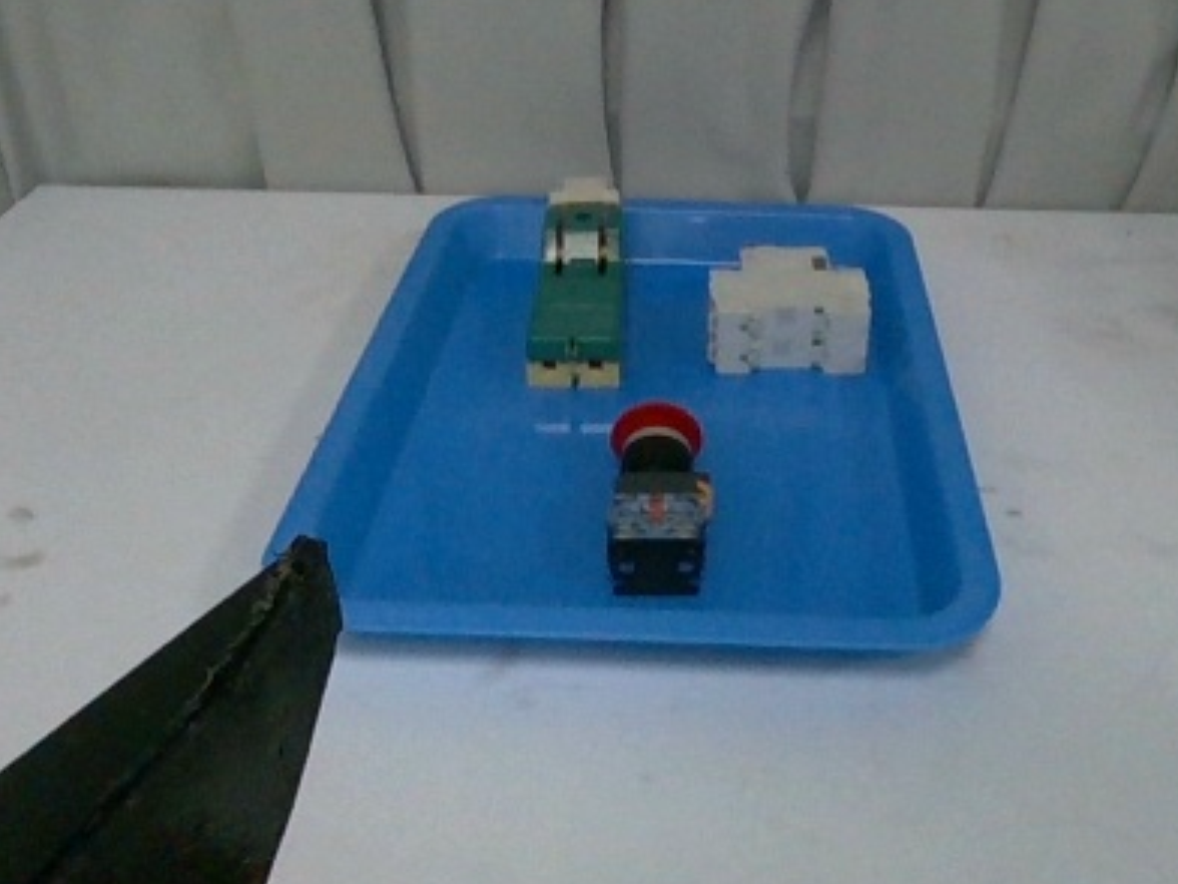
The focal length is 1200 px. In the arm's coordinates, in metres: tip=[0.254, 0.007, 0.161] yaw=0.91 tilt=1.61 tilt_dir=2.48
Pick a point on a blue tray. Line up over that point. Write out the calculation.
Blue tray: at (452, 563)
Spot straight below the gripper: below the picture
Offset right in the picture: about -0.099 m
Offset up in the picture: about 0.294 m
Picture right, in the arm's axes = (cos(yaw), sin(yaw)) = (cos(0.91), sin(0.91)) = (0.614, 0.790)
Picture up, in the arm's axes = (-sin(yaw), cos(yaw)) = (-0.790, 0.614)
Move = offset right * picture right + offset up * picture up = -0.099 * (0.614, 0.790) + 0.294 * (-0.790, 0.614) = (-0.293, 0.102) m
New position = tip + move = (0.254, 0.007) + (-0.293, 0.102) = (-0.039, 0.109) m
Length of the move = sqrt((-0.293)^2 + 0.102^2) = 0.310 m
Lined up before the move (within 0.02 m)? 0.310 >= 0.02, so no
